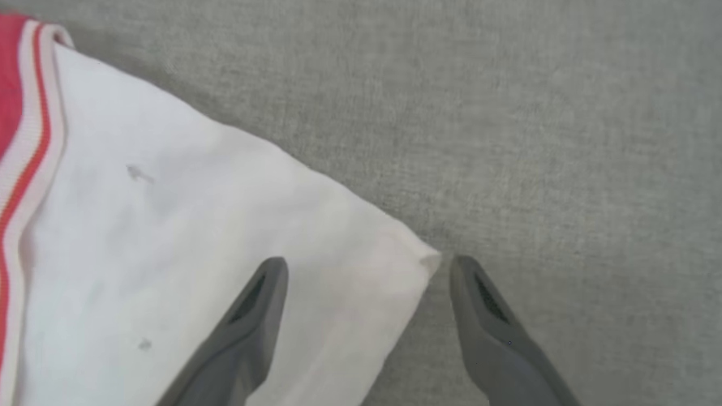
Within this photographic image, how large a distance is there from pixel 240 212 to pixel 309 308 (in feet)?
0.123

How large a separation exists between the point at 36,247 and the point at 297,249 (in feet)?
0.266

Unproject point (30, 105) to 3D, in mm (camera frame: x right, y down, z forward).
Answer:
(-108, -32, 127)

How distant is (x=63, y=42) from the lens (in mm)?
142

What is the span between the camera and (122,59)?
0.469ft

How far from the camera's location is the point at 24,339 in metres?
0.116

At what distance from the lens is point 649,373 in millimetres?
132

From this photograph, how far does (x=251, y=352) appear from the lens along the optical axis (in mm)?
79

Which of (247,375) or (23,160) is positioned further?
(23,160)

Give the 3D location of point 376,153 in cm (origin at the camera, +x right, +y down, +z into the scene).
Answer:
(0.5, -1.7, 13.9)

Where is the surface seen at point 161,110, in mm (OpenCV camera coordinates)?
(-65, -30, 128)

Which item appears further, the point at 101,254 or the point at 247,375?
the point at 101,254

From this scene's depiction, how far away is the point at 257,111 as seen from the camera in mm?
140

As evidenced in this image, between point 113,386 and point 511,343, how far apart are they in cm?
11.3

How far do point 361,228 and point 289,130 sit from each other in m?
0.042

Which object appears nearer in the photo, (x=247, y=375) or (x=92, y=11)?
(x=247, y=375)

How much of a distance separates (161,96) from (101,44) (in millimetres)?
40

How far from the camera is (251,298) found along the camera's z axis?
9.0 centimetres

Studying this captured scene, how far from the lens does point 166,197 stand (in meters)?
0.125

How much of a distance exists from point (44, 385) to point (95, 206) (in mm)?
55

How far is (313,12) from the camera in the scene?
150 mm
